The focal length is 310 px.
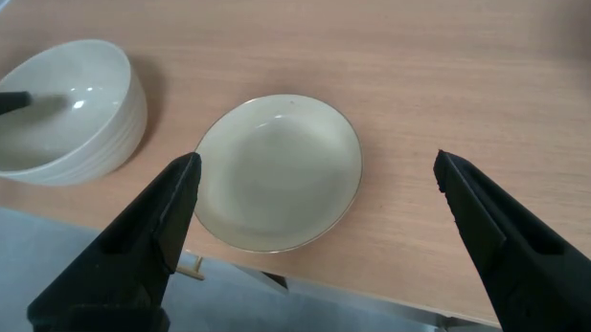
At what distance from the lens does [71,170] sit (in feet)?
0.872

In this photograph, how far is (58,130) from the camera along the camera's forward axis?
332 millimetres

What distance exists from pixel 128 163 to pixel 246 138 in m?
0.141

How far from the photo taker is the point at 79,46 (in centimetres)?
32.2

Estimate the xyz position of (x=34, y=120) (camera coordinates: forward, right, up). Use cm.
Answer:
(32.3, -27.0, 4.8)

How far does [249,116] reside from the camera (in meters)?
0.306

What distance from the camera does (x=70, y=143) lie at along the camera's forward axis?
1.087 feet

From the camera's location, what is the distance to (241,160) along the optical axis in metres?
0.301

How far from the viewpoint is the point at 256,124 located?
1.010ft

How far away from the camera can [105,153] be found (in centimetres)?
28.0

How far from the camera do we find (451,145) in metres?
0.266

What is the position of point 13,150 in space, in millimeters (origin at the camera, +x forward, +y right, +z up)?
(298, -269, 15)

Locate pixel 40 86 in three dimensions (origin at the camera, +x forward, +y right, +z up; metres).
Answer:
(0.327, -0.267, 0.083)
